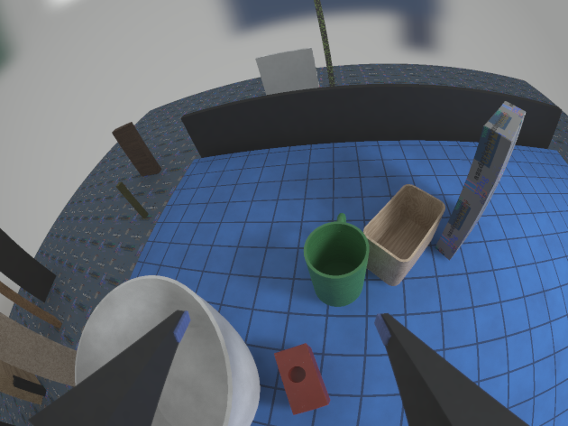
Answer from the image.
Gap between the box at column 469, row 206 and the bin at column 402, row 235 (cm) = 1.1 centimeters
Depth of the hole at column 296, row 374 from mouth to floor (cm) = 1.2 centimeters
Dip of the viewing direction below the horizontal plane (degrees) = 48°
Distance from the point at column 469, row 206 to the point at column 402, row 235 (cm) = 12.6 centimeters
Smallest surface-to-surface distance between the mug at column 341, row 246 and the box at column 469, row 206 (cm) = 12.2 centimeters
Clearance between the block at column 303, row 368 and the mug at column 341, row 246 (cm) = 6.1 centimeters
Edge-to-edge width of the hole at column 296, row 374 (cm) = 1.8 centimeters
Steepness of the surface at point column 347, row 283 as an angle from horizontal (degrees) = 90°
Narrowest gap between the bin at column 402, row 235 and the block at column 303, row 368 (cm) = 13.0 centimeters
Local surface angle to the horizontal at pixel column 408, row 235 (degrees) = 0°
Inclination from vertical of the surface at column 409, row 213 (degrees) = 1°
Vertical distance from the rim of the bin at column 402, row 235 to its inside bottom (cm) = 6.7 centimeters
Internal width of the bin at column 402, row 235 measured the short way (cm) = 6.3 centimeters
